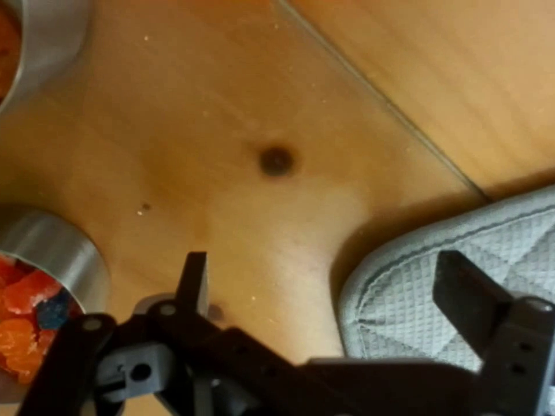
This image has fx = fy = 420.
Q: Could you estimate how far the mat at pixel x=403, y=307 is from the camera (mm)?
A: Approximately 183 millimeters.
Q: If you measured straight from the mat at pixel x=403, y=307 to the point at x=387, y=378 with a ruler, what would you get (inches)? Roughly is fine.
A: Approximately 4 inches.
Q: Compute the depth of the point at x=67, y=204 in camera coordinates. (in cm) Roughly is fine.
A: Approximately 16 centimeters.
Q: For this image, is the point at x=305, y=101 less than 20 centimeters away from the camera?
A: Yes.
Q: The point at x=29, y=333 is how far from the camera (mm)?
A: Approximately 156 millimeters.
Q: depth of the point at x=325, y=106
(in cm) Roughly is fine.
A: Approximately 16 centimeters.
